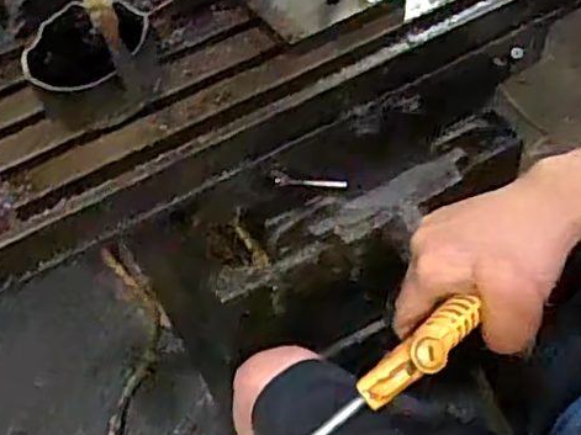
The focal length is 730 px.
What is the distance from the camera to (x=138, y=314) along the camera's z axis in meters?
1.50

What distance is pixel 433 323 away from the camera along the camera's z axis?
41.9cm

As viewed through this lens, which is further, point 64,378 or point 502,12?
point 64,378

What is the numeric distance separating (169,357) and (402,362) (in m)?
1.15

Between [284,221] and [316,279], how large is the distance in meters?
0.09

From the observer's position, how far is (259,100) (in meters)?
0.62

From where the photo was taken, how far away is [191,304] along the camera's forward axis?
4.963ft

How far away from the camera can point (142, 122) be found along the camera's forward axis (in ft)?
1.99

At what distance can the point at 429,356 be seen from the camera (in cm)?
39.6

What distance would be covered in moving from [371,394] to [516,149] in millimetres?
561

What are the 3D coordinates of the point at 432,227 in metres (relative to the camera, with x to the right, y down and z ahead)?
(0.085, 0.005, 0.446)

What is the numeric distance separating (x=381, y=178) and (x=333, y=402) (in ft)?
0.74

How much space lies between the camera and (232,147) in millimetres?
624

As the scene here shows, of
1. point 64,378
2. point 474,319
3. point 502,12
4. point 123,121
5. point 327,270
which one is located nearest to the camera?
point 474,319

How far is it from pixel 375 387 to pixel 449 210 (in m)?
0.12

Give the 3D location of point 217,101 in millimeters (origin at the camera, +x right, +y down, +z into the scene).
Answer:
(-63, -101, 621)

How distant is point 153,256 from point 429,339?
3.717 ft

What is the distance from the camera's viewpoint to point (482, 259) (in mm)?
426

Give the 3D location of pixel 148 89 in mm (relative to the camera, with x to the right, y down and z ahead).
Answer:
(-124, -112, 619)

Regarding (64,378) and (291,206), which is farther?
(64,378)

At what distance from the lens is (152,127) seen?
0.60 m

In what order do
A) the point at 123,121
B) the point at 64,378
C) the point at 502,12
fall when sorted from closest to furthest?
the point at 123,121
the point at 502,12
the point at 64,378

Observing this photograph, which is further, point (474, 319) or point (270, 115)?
point (270, 115)
